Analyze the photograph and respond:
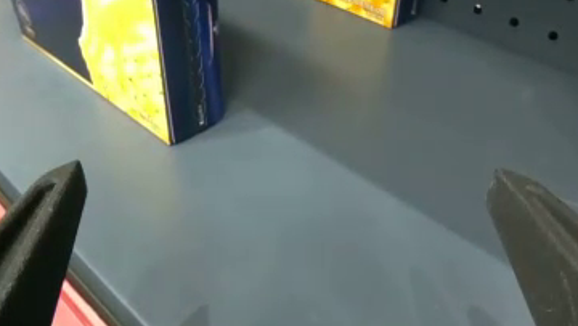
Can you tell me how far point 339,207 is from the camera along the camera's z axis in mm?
191

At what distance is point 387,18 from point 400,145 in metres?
0.12

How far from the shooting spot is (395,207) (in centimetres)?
19.2

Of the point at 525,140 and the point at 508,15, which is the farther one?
the point at 508,15

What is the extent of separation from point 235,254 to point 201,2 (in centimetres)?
9.2

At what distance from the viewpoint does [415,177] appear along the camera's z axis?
204 millimetres

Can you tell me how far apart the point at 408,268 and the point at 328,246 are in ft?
0.09

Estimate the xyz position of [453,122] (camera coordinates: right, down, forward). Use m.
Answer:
(0.070, -0.017, 0.231)

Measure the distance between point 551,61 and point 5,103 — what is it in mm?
271

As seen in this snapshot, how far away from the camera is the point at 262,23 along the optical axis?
295mm

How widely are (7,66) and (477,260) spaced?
0.23m

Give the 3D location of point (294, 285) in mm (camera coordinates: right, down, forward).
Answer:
(2, 39, 166)

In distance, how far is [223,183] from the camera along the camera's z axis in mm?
198

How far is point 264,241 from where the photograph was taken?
0.585ft

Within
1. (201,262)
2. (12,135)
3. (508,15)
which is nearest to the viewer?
(201,262)

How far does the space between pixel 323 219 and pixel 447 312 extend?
0.05m

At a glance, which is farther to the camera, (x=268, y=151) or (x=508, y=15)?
(x=508, y=15)

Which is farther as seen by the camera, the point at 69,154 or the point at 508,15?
the point at 508,15

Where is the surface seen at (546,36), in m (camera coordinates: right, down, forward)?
(0.131, -0.064, 0.281)

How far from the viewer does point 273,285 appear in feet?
0.54

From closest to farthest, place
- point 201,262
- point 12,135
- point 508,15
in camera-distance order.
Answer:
1. point 201,262
2. point 12,135
3. point 508,15

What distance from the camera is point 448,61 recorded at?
267mm

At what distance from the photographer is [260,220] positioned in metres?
0.18
